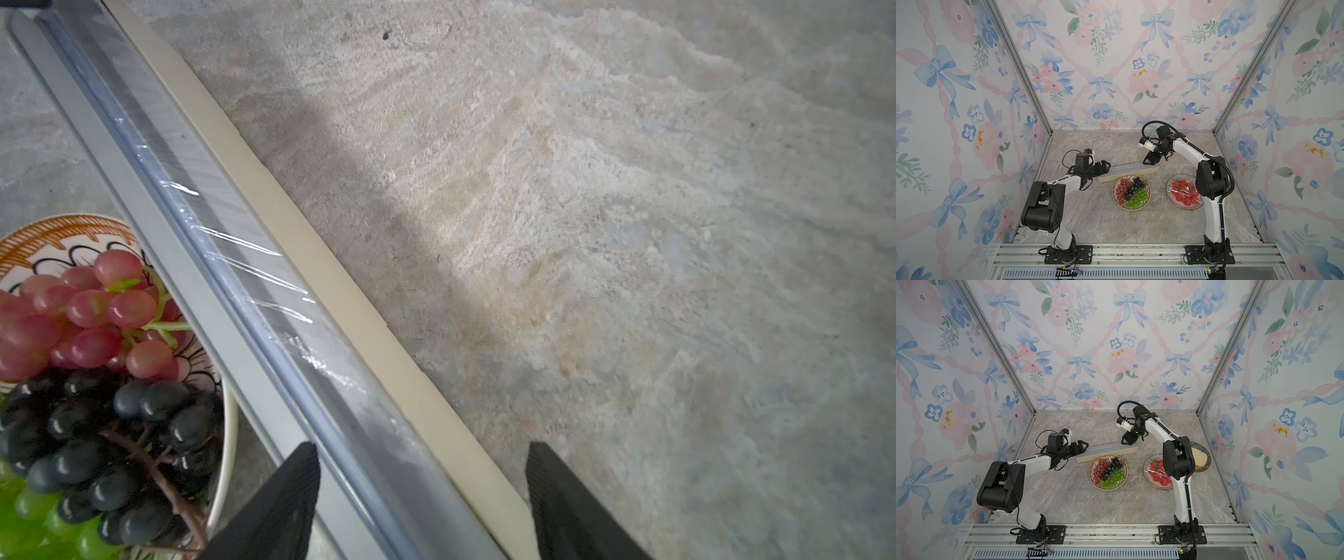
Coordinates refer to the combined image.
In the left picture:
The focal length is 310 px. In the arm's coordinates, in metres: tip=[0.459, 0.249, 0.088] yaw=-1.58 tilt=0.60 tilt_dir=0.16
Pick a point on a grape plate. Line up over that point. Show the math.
Grape plate: at (62, 229)
Spot straight below the gripper: (446, 402)
Gap right in the image ≈ -0.213 m
Gap up in the image ≈ 0.085 m
Image right, in the arm's axes = (cos(yaw), sin(yaw)) = (cos(-1.58), sin(-1.58)) = (-0.009, -1.000)
Image up, in the arm's axes = (-sin(yaw), cos(yaw)) = (1.000, -0.009)
Move = gap right * image right + gap up * image up = -0.213 * (-0.009, -1.000) + 0.085 * (1.000, -0.009) = (0.087, 0.212) m
Goal = tip + move = (0.459, 0.249) + (0.087, 0.212) = (0.546, 0.461) m
Distance to move = sqrt(0.087^2 + 0.212^2) = 0.229 m
Already lined up (within 0.02 m)? 0.229 >= 0.02, so no
